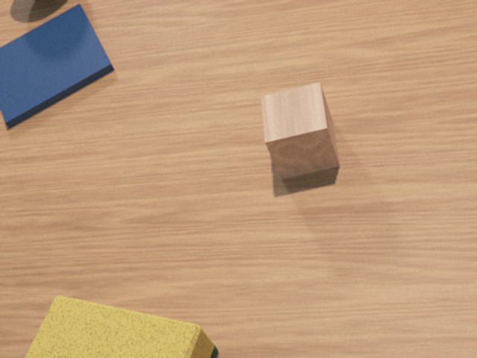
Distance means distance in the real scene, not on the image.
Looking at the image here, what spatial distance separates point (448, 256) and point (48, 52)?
1.144 feet

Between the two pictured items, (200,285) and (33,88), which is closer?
(200,285)

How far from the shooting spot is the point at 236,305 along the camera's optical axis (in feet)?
1.385

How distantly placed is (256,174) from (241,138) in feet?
0.105

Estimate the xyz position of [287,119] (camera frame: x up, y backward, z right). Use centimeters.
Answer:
(3.4, -44.2, 2.8)

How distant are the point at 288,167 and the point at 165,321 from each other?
0.393 ft

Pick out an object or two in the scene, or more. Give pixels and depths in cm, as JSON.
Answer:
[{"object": "block", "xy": [299, 130], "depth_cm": 43.4}]

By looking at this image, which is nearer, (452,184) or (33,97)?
(452,184)

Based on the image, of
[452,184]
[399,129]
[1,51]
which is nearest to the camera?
[452,184]

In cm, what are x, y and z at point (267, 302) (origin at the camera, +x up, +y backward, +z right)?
(-6.6, -41.7, 1.5)

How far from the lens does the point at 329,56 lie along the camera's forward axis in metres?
0.512

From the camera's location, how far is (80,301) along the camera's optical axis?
418 millimetres

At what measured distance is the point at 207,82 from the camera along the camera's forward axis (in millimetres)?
533

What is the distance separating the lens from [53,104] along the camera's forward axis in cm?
56.9

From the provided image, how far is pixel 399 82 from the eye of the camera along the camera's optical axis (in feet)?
1.576

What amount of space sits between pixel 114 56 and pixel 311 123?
0.679 feet

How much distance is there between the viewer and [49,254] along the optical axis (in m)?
0.485

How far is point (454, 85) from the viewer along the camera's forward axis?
46.6 cm
